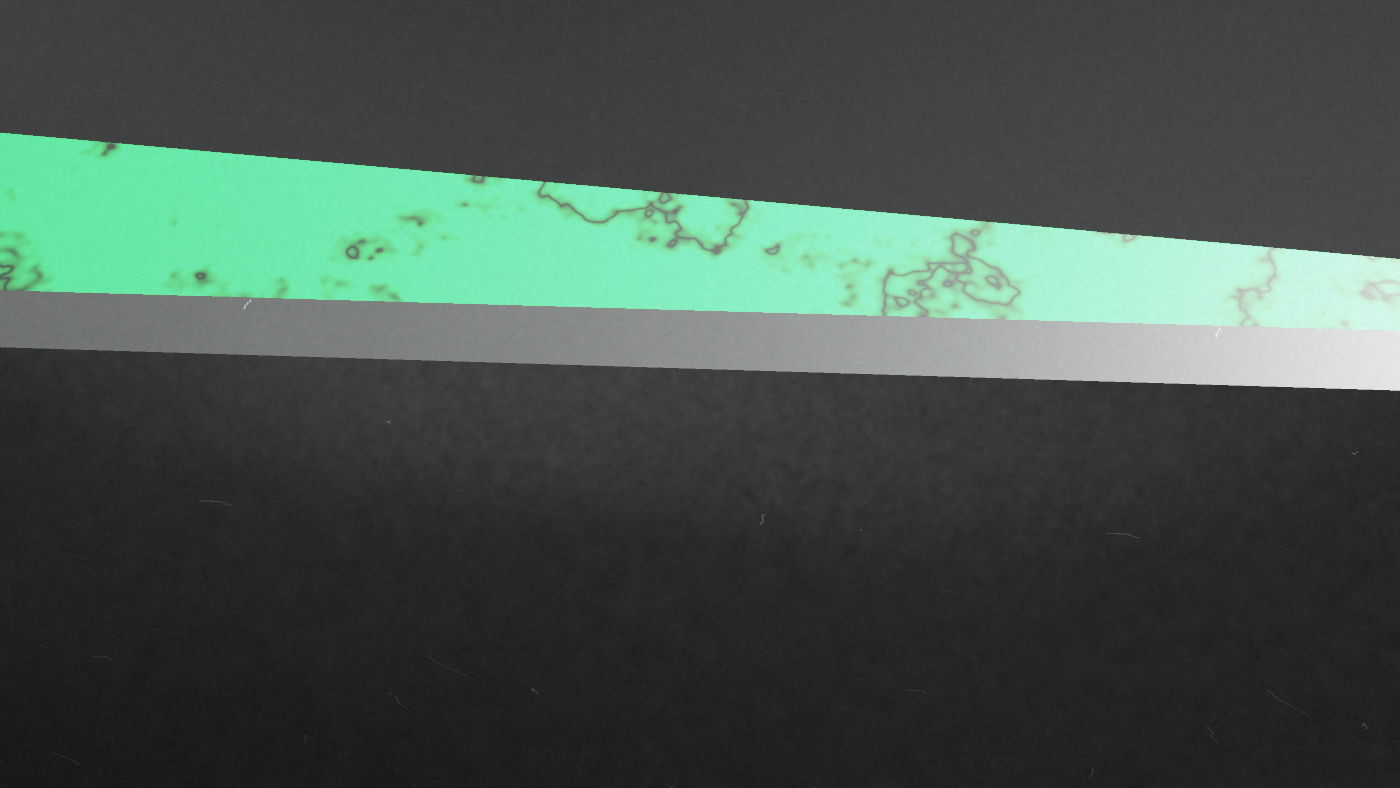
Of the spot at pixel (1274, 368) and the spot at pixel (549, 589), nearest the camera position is the spot at pixel (1274, 368).
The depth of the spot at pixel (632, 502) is 23.1 centimeters.
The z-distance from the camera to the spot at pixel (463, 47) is 161.8 centimeters.
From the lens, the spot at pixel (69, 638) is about 25.9 centimeters away.
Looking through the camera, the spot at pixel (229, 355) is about 21.8 centimeters away.
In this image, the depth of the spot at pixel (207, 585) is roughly 24.9 centimeters.
